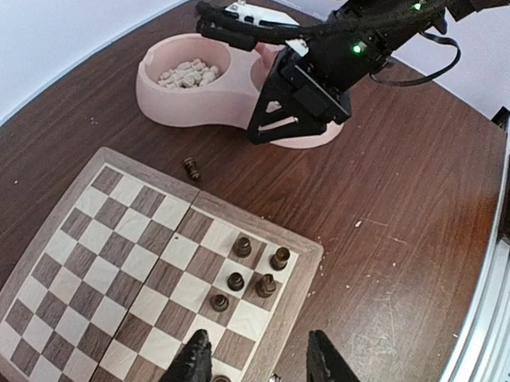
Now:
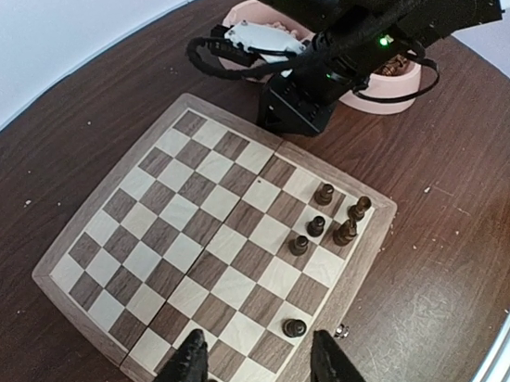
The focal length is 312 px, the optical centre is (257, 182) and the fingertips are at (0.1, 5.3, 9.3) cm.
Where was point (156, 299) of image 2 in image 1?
[89, 363]
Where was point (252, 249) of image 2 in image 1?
[174, 309]
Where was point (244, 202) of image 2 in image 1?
[162, 261]
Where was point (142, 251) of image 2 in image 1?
[71, 316]
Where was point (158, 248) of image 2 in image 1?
[85, 313]
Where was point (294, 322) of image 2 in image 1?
[221, 379]
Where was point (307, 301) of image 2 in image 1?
[234, 357]
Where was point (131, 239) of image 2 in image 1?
[59, 305]
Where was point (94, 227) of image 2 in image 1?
[25, 293]
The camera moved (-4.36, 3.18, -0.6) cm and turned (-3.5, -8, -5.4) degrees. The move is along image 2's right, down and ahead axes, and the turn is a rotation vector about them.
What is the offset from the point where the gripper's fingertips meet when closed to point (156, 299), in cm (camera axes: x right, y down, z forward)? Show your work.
In image 1: (89, 363)
Lens distortion: too large to triangulate
Depth ≈ 26.4 cm
Right of the camera ≈ -9.3 cm
Down from the camera ≈ 10.8 cm
From the fingertips = (right, down, depth) - fingertips = (-9.3, 10.8, 26.4) - (0.1, 5.3, 9.3) = (-9.4, 5.5, 17.1) cm
Would closing now pinch that exact spot? no
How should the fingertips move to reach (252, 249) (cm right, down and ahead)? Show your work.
In image 1: (174, 309)
Lens distortion: too large to triangulate
Depth ≈ 28.6 cm
Right of the camera ≈ -0.4 cm
Down from the camera ≈ 6.3 cm
From the fingertips = (right, down, depth) - fingertips = (-0.4, 6.3, 28.6) - (0.1, 5.3, 9.3) = (-0.5, 1.0, 19.3) cm
Would closing now pinch that exact spot? no
